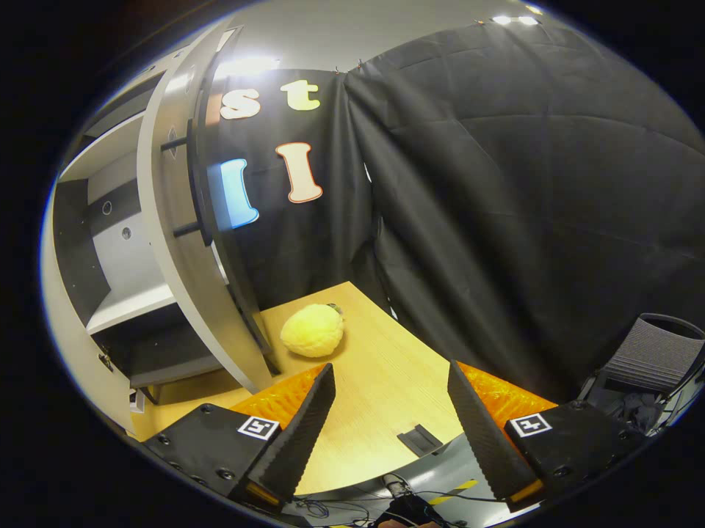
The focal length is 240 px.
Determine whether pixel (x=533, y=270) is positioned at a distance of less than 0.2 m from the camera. No
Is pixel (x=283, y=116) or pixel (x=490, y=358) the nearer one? Of pixel (x=283, y=116) and pixel (x=490, y=358), the shallower in depth is pixel (x=490, y=358).
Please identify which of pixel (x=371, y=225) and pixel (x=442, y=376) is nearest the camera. Between pixel (x=371, y=225) and pixel (x=442, y=376), the lens is nearest to pixel (x=442, y=376).
